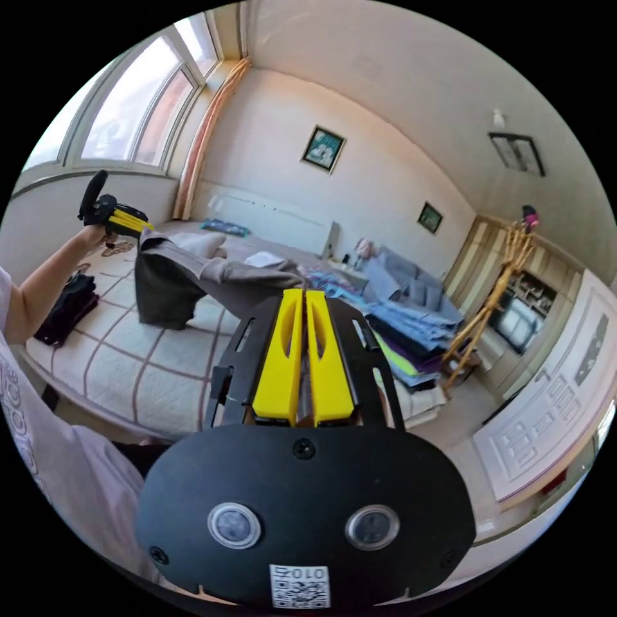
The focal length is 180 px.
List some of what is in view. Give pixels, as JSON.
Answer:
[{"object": "cloth", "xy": [193, 283]}, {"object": "bed", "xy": [128, 366]}]

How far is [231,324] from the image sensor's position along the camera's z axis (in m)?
0.655

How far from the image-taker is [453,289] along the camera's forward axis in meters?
3.295

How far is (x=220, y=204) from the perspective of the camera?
79.87 inches

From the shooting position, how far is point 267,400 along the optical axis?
0.061m

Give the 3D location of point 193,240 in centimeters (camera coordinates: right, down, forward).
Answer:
(-52.9, -33.9, 68.7)

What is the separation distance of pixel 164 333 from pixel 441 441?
2162 mm

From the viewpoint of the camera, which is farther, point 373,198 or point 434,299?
point 434,299

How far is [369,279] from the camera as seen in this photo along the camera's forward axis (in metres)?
2.582

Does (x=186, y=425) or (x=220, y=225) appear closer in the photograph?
(x=186, y=425)

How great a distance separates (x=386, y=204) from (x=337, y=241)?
3.481ft

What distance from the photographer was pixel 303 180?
2115mm

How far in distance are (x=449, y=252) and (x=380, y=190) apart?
2.170 meters

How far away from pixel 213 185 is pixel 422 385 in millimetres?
2989

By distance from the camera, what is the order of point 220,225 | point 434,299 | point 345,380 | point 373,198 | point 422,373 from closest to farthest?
point 345,380 < point 422,373 < point 220,225 < point 373,198 < point 434,299

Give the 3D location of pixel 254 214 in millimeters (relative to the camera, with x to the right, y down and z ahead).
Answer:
(-750, -1377, 2208)

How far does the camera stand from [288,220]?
2340 mm

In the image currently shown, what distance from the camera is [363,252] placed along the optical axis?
102.03 inches
